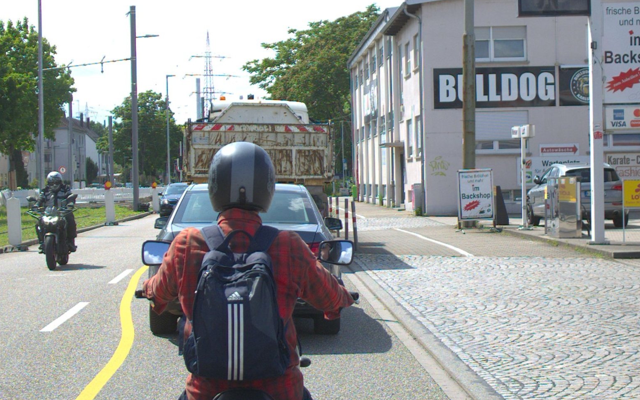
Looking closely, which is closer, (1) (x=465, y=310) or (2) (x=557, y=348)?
(2) (x=557, y=348)

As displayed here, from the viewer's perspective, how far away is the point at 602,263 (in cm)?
2237

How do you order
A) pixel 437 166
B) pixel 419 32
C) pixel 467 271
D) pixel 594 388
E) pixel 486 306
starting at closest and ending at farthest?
pixel 594 388 → pixel 486 306 → pixel 467 271 → pixel 437 166 → pixel 419 32

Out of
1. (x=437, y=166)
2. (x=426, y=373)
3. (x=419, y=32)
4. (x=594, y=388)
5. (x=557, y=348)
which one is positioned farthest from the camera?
(x=419, y=32)

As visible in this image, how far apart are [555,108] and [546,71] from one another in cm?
130

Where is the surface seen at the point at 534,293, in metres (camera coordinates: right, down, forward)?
(2.65, 1.15, 17.59)

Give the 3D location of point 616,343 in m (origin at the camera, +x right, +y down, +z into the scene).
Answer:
(2.56, 1.24, 12.33)

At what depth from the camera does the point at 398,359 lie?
12104mm

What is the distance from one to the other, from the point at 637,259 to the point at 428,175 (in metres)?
30.3

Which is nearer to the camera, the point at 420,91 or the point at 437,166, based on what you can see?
the point at 437,166

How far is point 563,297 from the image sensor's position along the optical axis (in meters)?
16.8

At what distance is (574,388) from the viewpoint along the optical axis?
10.2 meters

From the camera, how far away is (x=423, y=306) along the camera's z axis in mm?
16607

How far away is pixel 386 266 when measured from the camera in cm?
2349

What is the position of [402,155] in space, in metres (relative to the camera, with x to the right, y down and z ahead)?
(3.70, -2.00, 63.87)

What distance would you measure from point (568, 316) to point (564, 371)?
402cm

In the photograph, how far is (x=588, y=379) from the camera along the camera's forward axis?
10.5 meters

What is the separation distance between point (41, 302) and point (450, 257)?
9533mm

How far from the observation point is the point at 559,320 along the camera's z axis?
1448cm

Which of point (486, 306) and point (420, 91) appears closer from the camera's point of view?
point (486, 306)

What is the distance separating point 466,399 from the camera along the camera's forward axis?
33.1 ft

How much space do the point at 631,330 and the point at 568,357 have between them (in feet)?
5.66

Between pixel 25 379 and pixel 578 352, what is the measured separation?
4.56 metres
